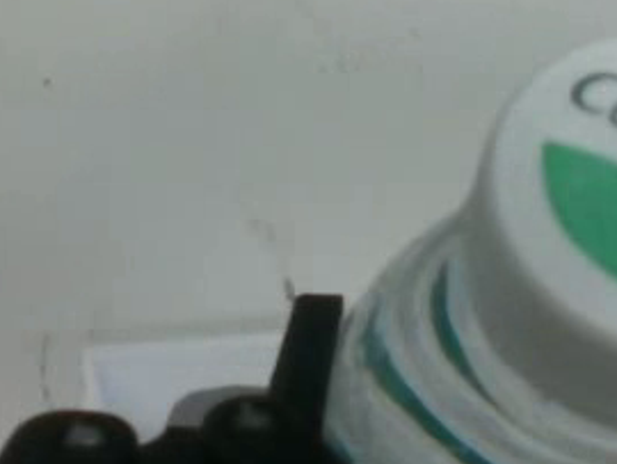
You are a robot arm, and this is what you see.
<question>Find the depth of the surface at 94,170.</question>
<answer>687 millimetres</answer>
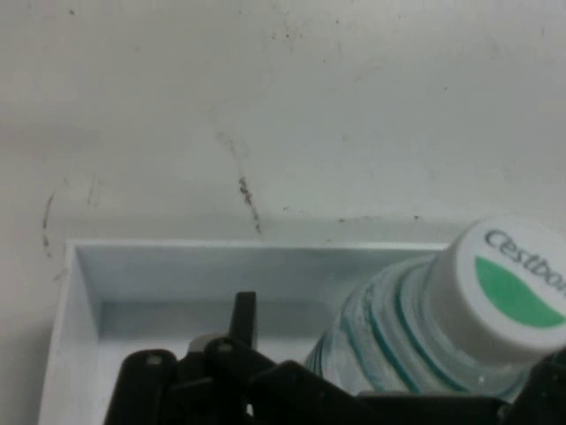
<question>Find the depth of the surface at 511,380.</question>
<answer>152 millimetres</answer>
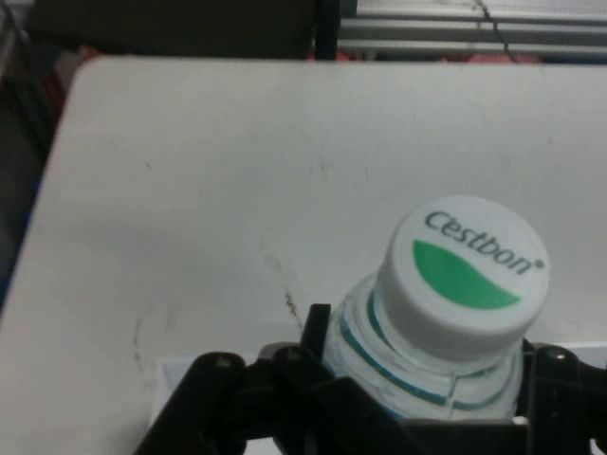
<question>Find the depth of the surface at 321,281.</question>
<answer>456 millimetres</answer>
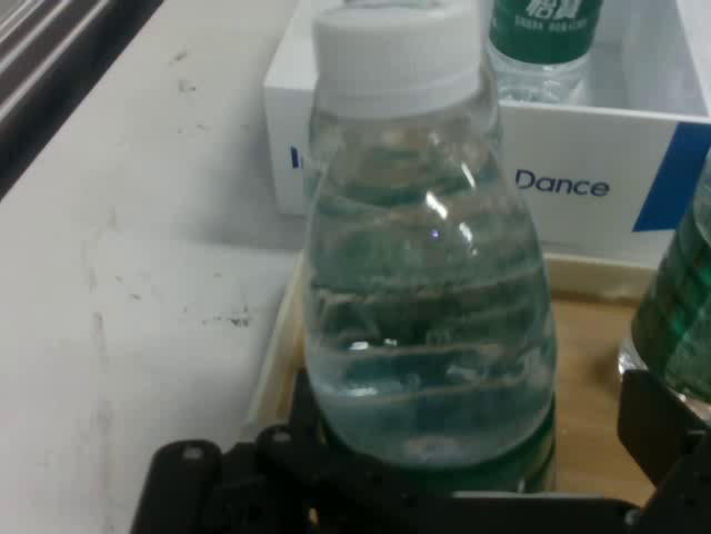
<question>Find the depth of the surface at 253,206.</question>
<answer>366 millimetres</answer>
